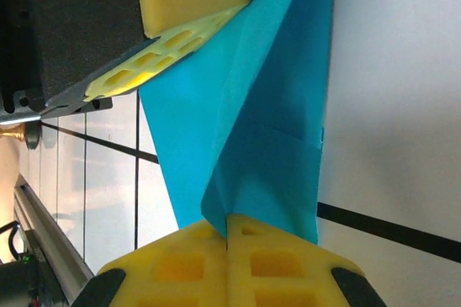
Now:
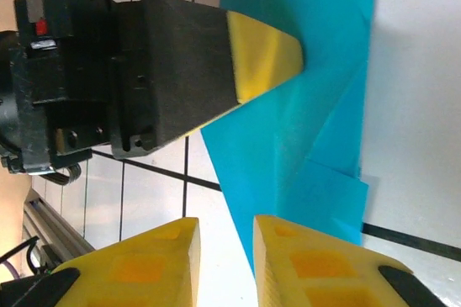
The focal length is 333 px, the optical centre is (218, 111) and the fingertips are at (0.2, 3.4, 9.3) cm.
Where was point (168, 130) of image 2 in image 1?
[55, 81]
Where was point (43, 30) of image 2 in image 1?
out of view
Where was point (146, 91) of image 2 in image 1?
[29, 29]
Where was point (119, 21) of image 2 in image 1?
out of view
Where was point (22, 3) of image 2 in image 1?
out of view
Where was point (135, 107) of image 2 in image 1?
[23, 53]
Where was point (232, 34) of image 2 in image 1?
out of view
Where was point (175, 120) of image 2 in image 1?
[63, 66]
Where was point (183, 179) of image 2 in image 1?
[135, 155]
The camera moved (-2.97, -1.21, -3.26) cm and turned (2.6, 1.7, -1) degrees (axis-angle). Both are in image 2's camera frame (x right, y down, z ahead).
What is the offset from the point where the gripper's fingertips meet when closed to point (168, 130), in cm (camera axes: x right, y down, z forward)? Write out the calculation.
Same point in image 1: (55, 81)
Lens distortion: small
Without the rotation = (55, 81) rotated by (-2.6, -1.7, 1) degrees = (44, 93)
Disparity in x = 44 - 168 = -124 px
Pixels from centre = 44 - 218 = -174 px
Depth = (focal length * move right - pixels from centre * move ahead) / disparity = (333 * (-2.97) - (-174) * (-3.26)) / (-124) = (-989.01 - 567.24) / (-124) = -1556.25 / (-124) = 12.6 cm
Right of the camera = (x - centre x) * depth / focal length = (168 - 218) * 12.6 / 333 = -1.9 cm
Down from the camera = (y - centre y) * depth / focal length = (130 - 111) * 12.6 / 333 = 0.7 cm
Offset = (right, down, depth) - fingertips = (-1.9, 0.7, 12.6) - (0.2, 3.4, 9.3) = (-2.1, -2.7, 3.3) cm
If I closed now, would that point be between the fingertips? no
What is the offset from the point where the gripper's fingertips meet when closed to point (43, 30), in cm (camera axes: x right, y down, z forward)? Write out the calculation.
Same point in image 1: out of view, so can't triangulate
Estimated depth ≈ 10.7 cm
Right of the camera = (x - centre x) * depth / focal length = (43 - 218) * 10.7 / 333 = -5.6 cm
Down from the camera = (y - centre y) * depth / focal length = (30 - 111) * 10.7 / 333 = -2.6 cm
Offset = (right, down, depth) - fingertips = (-5.6, -2.6, 10.7) - (0.2, 3.4, 9.3) = (-5.8, -6.0, 1.4) cm
If I closed now, would that point be between the fingertips? no
